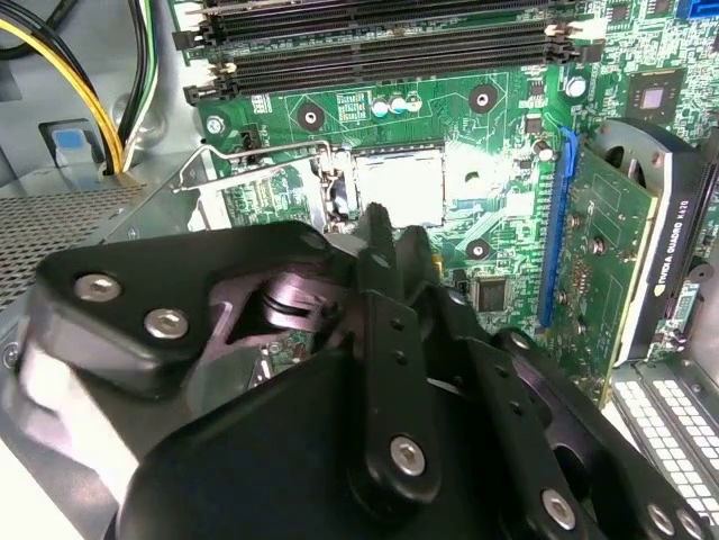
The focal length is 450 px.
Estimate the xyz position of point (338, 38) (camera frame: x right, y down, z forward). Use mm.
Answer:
(-8, -92, 179)

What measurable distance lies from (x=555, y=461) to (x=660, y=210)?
10.2 cm

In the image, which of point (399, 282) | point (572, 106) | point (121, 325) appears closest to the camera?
point (121, 325)

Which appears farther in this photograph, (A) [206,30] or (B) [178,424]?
(A) [206,30]

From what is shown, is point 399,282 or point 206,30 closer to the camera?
point 399,282

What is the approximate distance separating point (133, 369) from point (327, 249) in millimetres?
58

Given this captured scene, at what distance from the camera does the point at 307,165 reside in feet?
0.662

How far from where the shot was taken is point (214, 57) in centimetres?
17.7

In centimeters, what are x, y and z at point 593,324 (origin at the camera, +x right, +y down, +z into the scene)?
(9.7, 2.4, 18.3)

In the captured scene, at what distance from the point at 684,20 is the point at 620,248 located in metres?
0.097

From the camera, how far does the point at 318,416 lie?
7.5 centimetres

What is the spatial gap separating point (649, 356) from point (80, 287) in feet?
0.972

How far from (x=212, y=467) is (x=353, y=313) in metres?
0.048

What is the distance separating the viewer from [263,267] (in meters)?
0.099

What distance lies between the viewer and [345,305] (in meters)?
0.110

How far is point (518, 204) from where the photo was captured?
0.706ft

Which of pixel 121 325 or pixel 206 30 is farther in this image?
pixel 206 30

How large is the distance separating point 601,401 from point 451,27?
0.542ft

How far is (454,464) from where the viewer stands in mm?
77

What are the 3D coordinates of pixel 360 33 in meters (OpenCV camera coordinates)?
(0.001, -0.093, 0.176)

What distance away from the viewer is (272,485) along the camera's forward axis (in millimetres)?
61

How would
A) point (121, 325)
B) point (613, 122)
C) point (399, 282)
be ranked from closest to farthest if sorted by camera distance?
point (121, 325)
point (399, 282)
point (613, 122)

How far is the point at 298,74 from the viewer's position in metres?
0.184
